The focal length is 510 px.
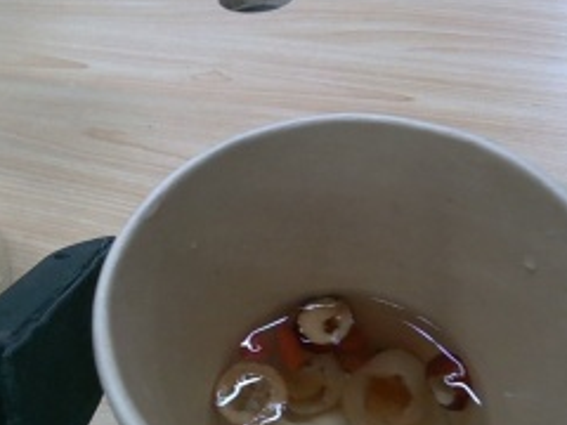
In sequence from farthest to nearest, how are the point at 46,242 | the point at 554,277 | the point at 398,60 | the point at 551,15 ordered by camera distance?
1. the point at 551,15
2. the point at 398,60
3. the point at 46,242
4. the point at 554,277

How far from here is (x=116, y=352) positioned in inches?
2.67

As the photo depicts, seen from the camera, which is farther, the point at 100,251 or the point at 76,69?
the point at 76,69

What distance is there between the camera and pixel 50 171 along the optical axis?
22.3 centimetres

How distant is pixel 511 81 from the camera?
251 mm

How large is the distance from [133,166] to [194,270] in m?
0.135

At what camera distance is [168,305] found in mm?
92

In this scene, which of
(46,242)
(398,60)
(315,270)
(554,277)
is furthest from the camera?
(398,60)

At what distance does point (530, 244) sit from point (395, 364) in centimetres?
4.8

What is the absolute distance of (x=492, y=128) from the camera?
22.5 cm

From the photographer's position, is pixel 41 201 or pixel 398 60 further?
pixel 398 60

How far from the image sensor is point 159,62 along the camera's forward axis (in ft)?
0.933

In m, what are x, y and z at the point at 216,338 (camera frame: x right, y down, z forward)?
(-0.015, 0.029, 0.115)

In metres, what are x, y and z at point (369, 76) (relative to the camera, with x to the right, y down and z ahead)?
(0.044, -0.068, 0.261)

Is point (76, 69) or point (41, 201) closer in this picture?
point (41, 201)

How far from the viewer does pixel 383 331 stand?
0.422ft

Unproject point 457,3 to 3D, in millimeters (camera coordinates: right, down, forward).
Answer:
(105, -126, 312)

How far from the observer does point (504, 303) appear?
0.098 meters

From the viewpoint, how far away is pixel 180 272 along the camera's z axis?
95 millimetres

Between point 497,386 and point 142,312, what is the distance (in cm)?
7.0

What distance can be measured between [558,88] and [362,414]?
20.2 cm

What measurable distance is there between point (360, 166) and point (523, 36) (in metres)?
0.229

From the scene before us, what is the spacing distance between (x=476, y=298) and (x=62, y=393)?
7.9 centimetres
